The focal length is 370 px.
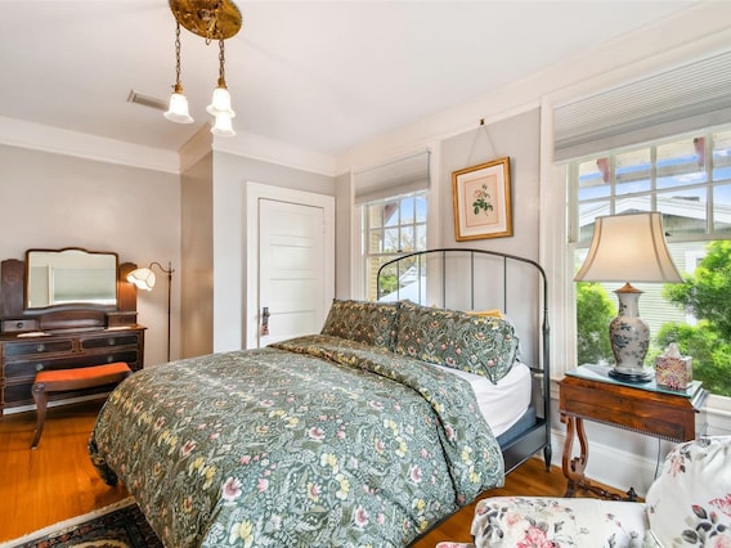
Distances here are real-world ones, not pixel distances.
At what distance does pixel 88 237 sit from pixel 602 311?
424 cm

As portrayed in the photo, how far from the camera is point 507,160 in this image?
101 inches

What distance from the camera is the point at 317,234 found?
3.87 m

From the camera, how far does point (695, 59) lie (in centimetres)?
186

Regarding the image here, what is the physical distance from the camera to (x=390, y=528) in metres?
1.20

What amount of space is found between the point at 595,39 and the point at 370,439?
7.81 feet

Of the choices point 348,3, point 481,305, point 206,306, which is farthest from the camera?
point 206,306

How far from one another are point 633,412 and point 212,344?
2921 millimetres

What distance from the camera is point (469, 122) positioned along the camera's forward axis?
280 cm

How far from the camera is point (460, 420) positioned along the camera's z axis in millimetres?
1538

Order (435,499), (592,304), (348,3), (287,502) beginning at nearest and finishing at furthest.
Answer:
(287,502)
(435,499)
(348,3)
(592,304)

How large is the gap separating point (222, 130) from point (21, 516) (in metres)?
2.11

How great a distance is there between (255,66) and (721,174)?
256 centimetres

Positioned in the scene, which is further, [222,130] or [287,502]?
[222,130]

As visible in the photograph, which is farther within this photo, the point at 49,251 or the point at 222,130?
the point at 49,251

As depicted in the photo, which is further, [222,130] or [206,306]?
[206,306]

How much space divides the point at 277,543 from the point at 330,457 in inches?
10.2

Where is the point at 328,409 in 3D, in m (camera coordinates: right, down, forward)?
(-0.14, 0.49, 1.36)

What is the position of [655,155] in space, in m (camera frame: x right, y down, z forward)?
(1.55, -0.64, 2.05)

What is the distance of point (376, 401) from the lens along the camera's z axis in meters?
1.45

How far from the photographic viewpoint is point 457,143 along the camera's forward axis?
2894 millimetres

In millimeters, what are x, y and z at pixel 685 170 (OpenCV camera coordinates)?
(1621, -527, 1958)

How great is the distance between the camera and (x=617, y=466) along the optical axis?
2113 millimetres
